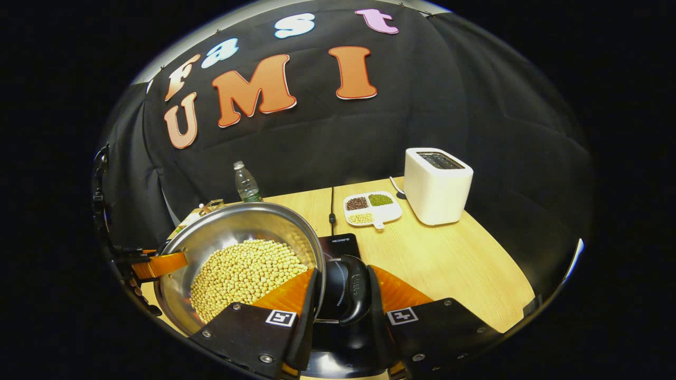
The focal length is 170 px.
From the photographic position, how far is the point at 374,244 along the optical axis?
13.78 inches

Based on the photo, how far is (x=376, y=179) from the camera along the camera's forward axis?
73.3cm

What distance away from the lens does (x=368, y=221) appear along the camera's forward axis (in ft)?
1.36

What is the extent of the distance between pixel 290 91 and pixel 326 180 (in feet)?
1.50

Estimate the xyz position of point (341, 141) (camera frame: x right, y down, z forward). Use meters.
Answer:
(0.012, -0.239, 0.641)

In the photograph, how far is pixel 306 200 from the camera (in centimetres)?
60.2

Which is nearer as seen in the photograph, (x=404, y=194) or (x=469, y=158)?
(x=404, y=194)

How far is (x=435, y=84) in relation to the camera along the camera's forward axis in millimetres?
483

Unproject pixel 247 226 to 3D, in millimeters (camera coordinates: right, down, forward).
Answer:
(-139, 56, 229)

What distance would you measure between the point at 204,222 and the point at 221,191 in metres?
0.65

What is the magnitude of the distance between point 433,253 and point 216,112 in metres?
0.95

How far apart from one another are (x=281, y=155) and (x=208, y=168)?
412mm

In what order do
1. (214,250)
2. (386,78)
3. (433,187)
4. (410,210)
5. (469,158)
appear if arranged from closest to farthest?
(214,250), (433,187), (410,210), (386,78), (469,158)

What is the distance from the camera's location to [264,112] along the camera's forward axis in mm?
558

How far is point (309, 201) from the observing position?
59.3 centimetres

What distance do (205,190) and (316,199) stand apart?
0.63m

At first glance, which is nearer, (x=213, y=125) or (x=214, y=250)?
(x=214, y=250)

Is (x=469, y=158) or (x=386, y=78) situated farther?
(x=469, y=158)

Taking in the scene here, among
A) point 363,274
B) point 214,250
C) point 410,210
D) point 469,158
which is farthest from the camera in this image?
point 469,158

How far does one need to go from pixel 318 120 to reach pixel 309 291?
642 millimetres

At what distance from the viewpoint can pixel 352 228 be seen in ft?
1.36

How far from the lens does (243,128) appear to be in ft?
1.91

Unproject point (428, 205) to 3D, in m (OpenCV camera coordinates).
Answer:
(0.195, 0.028, 0.330)
